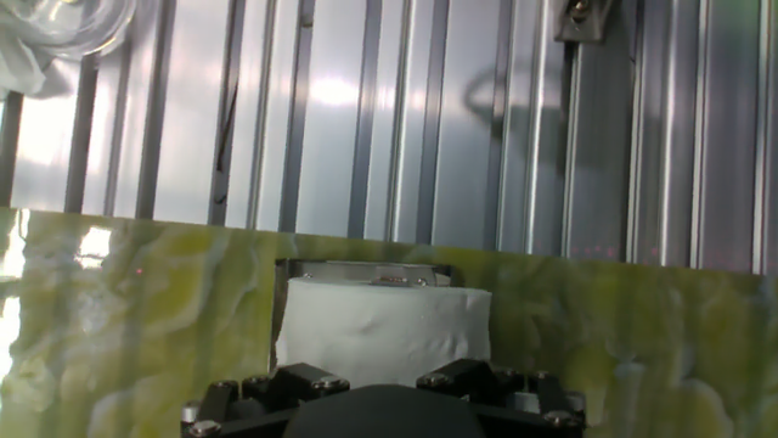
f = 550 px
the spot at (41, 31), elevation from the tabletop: 2.0 centimeters
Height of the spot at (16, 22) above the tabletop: 2.6 centimeters
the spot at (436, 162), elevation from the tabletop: 0.0 centimeters
